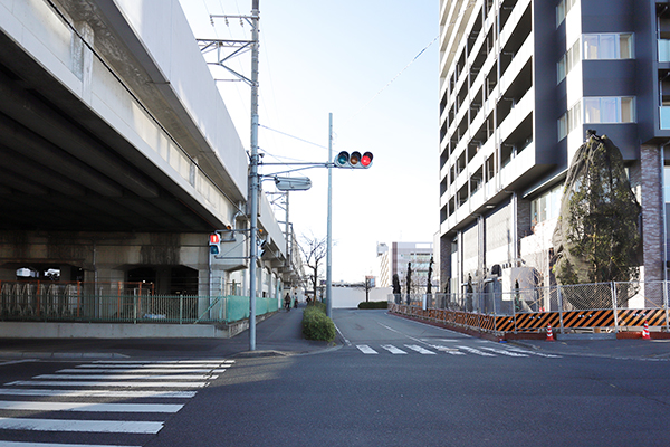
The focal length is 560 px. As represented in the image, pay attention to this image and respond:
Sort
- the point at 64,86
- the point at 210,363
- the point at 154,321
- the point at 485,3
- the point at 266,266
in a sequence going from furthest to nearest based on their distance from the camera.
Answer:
1. the point at 266,266
2. the point at 485,3
3. the point at 154,321
4. the point at 210,363
5. the point at 64,86

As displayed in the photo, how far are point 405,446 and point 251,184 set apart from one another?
1311 centimetres

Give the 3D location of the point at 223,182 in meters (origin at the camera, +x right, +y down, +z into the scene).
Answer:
(-4.54, -1.67, 22.73)

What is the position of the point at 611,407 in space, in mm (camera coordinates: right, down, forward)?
(4154, 2761, 8359)

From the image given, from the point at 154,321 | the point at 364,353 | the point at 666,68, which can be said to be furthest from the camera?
the point at 666,68

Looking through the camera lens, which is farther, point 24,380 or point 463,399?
point 24,380

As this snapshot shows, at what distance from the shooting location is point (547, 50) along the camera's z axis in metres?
32.3

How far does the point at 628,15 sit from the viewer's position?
28219 mm

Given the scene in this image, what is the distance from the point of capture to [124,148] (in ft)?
40.0

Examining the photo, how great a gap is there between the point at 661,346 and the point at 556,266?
26.6ft

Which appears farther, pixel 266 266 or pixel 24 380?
pixel 266 266

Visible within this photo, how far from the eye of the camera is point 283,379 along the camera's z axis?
11.3 meters

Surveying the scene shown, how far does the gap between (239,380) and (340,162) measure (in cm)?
796

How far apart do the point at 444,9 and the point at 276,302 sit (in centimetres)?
3622

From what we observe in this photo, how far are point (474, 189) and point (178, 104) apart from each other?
128ft

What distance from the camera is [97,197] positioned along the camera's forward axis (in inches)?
705

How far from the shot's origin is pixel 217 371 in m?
12.9

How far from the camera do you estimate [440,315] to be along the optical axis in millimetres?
34531

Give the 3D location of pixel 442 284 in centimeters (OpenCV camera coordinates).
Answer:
(1189, 672, 6138)

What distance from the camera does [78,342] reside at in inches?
778

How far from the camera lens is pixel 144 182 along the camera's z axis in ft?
54.0

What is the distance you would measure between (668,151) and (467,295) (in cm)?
1188

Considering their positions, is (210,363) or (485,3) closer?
(210,363)
